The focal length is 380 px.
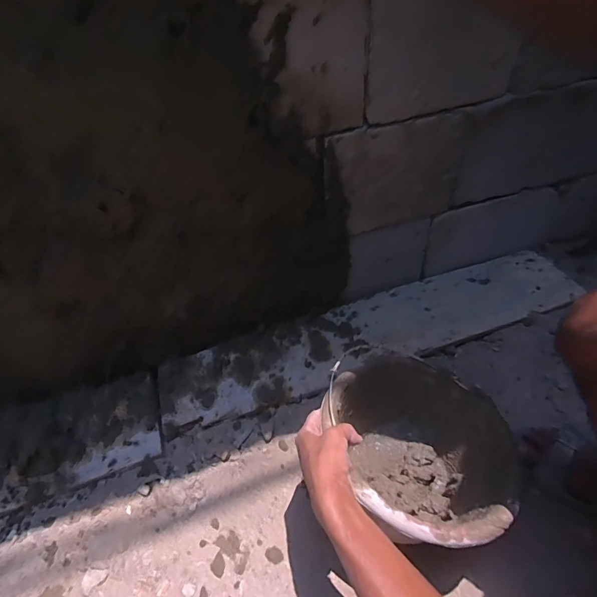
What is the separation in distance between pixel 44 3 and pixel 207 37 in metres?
0.162

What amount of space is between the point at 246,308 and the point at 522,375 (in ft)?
1.768

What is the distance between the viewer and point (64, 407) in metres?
0.737

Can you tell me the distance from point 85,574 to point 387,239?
750 millimetres

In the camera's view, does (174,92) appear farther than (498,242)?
No

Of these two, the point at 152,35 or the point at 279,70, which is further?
the point at 279,70

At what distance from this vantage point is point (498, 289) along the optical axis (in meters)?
0.838

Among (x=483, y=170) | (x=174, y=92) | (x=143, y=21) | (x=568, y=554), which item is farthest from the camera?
(x=483, y=170)

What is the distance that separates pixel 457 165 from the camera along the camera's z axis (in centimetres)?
71.4

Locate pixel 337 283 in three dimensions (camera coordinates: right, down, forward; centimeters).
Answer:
(8.4, -3.1, 80.4)

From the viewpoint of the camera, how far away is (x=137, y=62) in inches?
17.22

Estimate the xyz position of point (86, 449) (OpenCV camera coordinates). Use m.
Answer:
(-0.377, 0.269, 0.673)

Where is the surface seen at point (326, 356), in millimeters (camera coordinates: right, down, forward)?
(56, 115, 752)

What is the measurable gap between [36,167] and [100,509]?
0.524 meters

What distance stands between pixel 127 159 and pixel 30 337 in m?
0.362

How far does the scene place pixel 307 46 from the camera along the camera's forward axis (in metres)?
0.490

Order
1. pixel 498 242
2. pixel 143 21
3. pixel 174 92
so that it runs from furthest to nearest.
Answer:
pixel 498 242 > pixel 174 92 > pixel 143 21

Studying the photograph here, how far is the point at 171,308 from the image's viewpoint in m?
0.701

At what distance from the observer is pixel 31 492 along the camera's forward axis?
63.2 cm

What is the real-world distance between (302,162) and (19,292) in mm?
477

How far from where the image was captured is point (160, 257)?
0.615m

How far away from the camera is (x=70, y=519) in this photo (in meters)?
0.601

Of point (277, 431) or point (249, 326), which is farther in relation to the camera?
point (249, 326)
